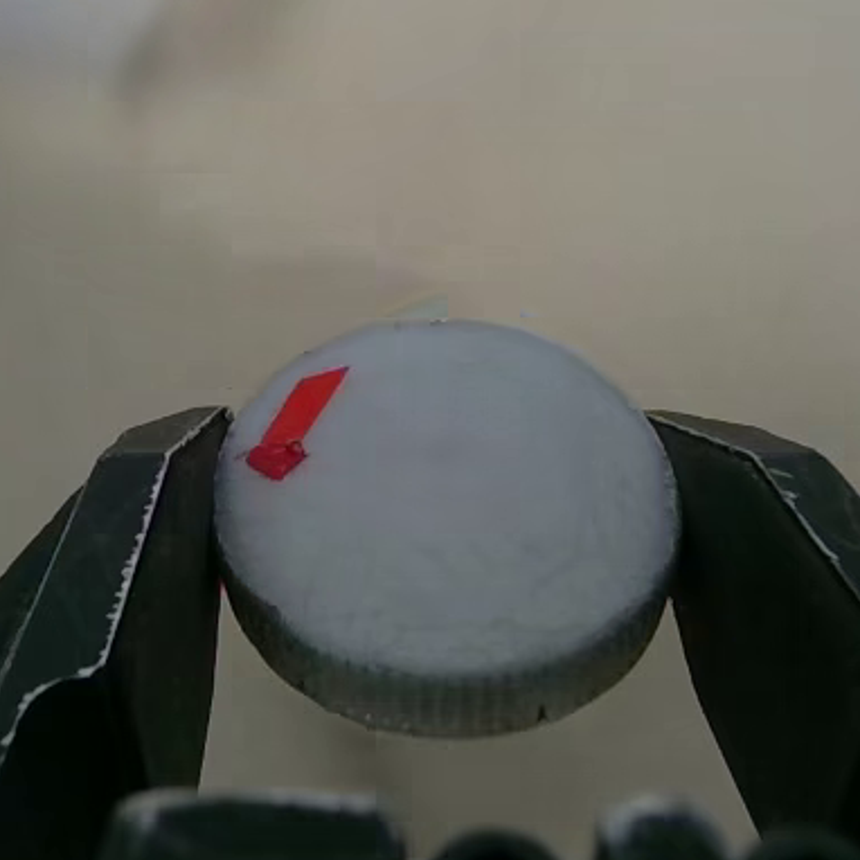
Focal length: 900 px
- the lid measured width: 44 mm
